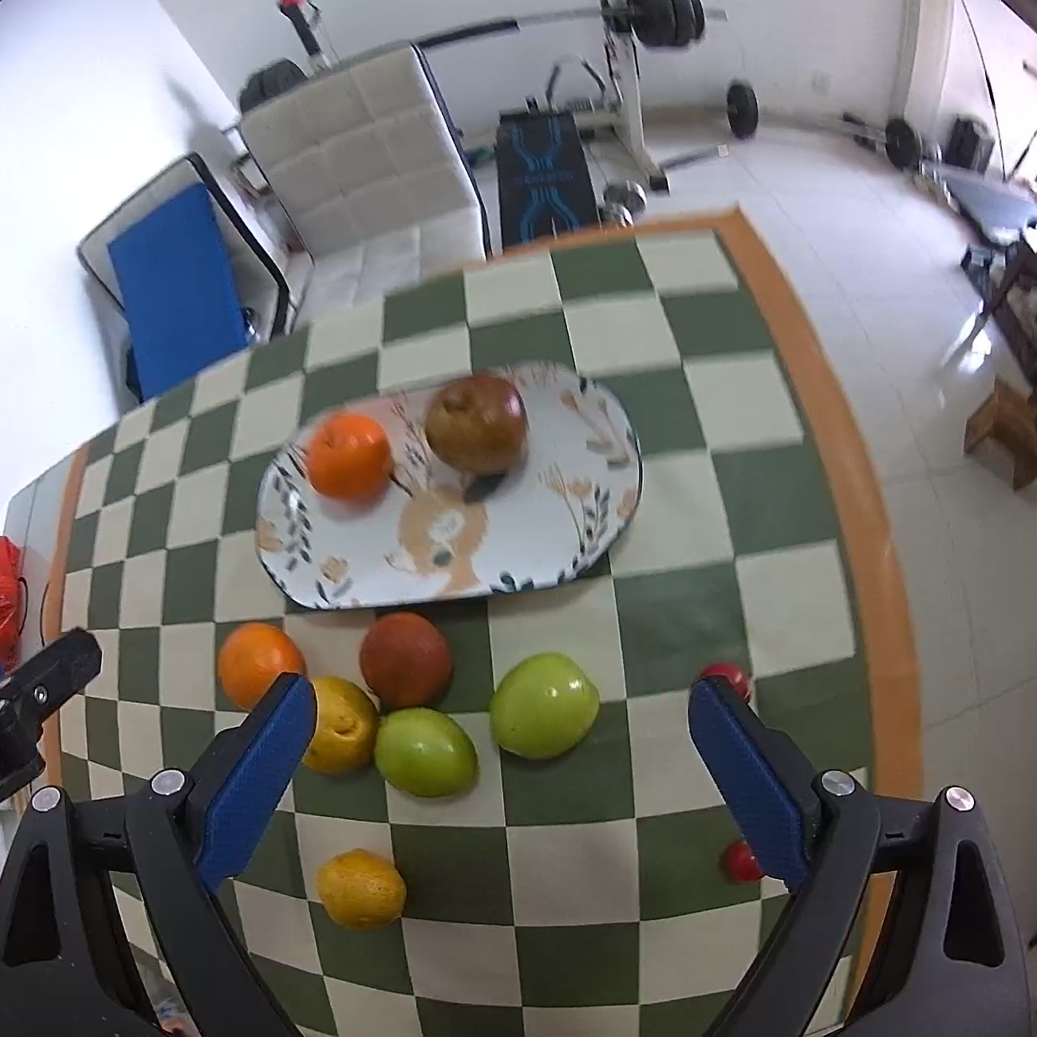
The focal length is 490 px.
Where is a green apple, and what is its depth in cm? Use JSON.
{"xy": [546, 699], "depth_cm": 24.2}
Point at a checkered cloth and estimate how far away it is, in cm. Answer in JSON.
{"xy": [573, 901], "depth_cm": 24.0}
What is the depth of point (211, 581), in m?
0.369
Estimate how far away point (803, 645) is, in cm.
25.3
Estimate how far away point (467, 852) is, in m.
0.264
